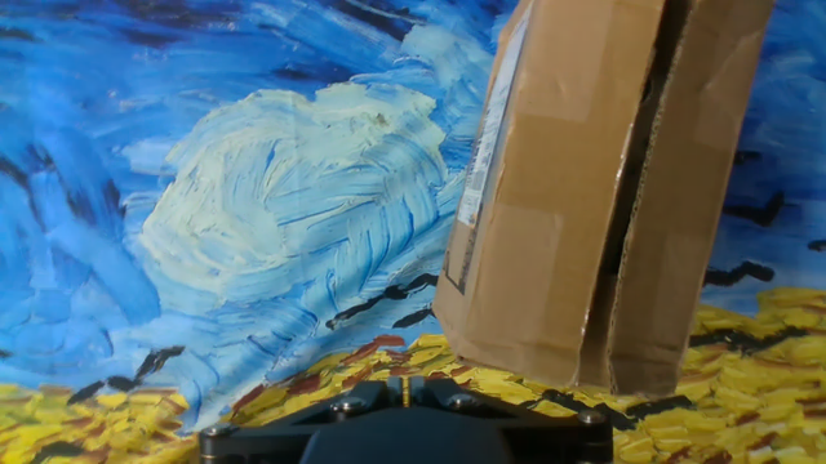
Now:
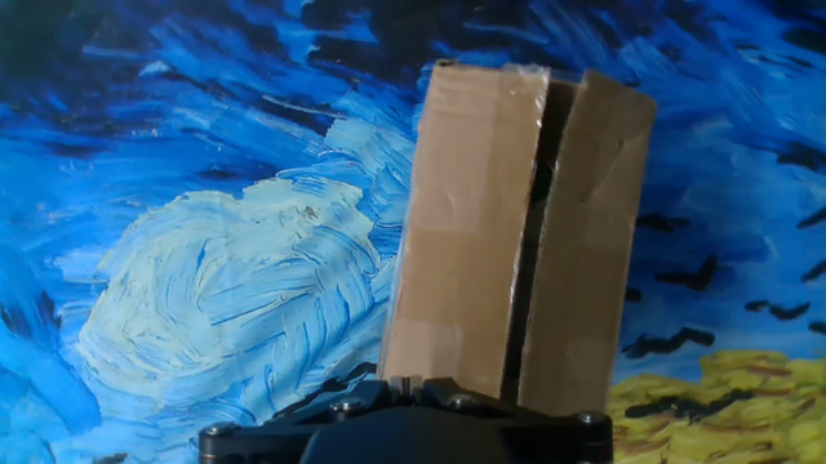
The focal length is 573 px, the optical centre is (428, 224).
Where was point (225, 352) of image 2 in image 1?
[290, 252]
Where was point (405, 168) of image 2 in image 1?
[481, 80]
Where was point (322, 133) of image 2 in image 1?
[399, 38]
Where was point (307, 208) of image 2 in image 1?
[379, 115]
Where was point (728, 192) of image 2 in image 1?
[802, 129]
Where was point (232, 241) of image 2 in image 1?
[303, 144]
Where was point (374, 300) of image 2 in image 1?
[439, 214]
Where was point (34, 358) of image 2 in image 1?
[97, 246]
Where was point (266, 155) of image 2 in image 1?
[341, 57]
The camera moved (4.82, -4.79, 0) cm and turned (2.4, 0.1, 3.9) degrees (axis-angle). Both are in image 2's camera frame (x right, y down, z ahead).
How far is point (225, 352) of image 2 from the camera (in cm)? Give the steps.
Match in image 1: (290, 252)
Lens distortion: small
Without the rotation = (290, 252) rotated by (-2.4, -0.1, -3.9) degrees = (292, 286)
Shift in x = 292 - 225 = 67 px
Pixels from centre = 292 - 428 = -136 px
Depth = (focal length * move right - pixels from centre * move ahead) / shift = (573 * 4.82 - (-136) * 0) / 67 = (2761.86 - 0) / 67 = 2761.86 / 67 = 41.2 cm
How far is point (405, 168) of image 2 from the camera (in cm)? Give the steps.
Match in image 1: (481, 80)
Lens distortion: small
Without the rotation = (481, 80) rotated by (-2.4, -0.1, -3.9) degrees = (470, 102)
Shift in y = 102 - 168 = -66 px
Pixels from centre = 102 - 224 = -122 px
Depth = (focal length * move down - pixels from centre * move ahead) / shift = (573 * (-4.79) - (-122) * 0) / (-66) = (-2744.67 - 0) / (-66) = -2744.67 / (-66) = 41.6 cm
